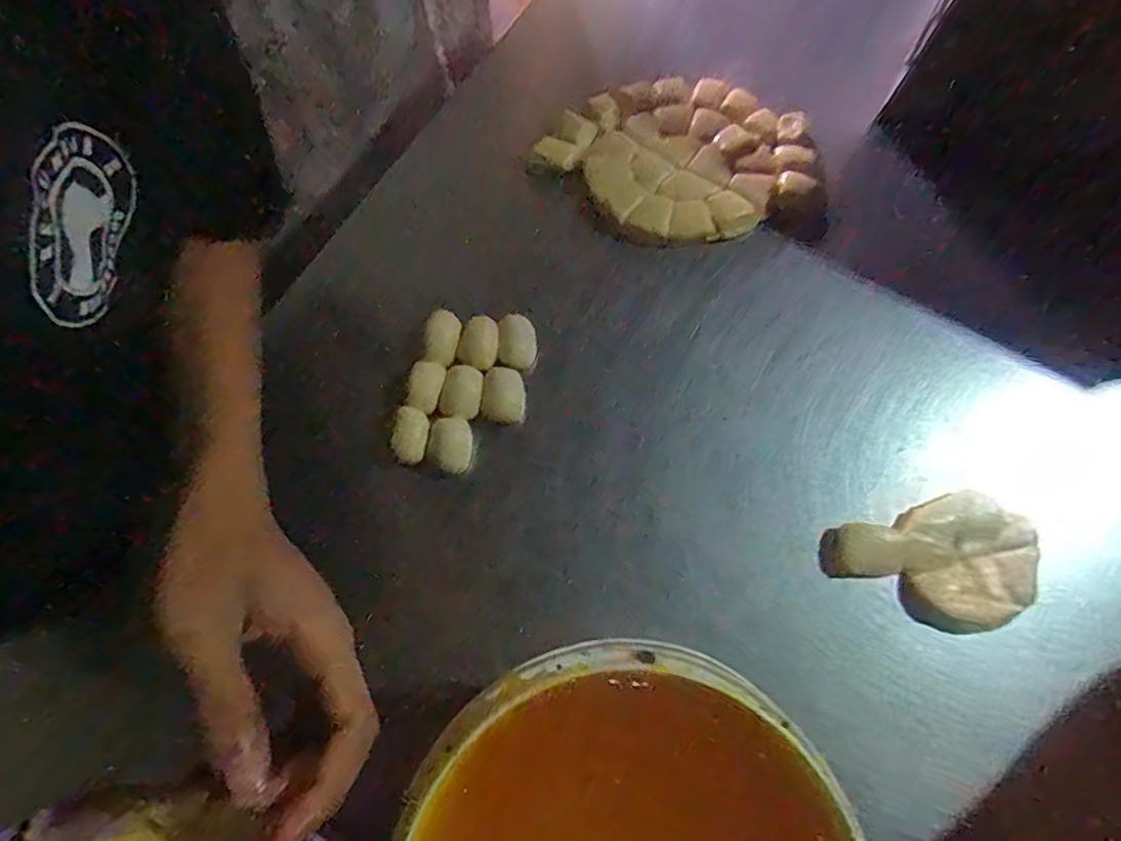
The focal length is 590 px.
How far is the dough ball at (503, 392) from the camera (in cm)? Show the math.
Endpoints: (504, 366), (504, 425)
True size ≈ 5.0 cm
Size in pixels = 425 - 366 = 59 px
Depth = focal length × true size / size in pixels = 590 × 5.0 / 59 = 50.0 cm
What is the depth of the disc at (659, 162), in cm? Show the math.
Endpoints: (528, 166), (818, 153)
True size ≈ 28.1 cm
Size in pixels = √((818 - 528)² + (166 - 153)²) = 290 px
Depth = focal length × true size / size in pixels = 590 × 28.1 / 290 = 57.2 cm
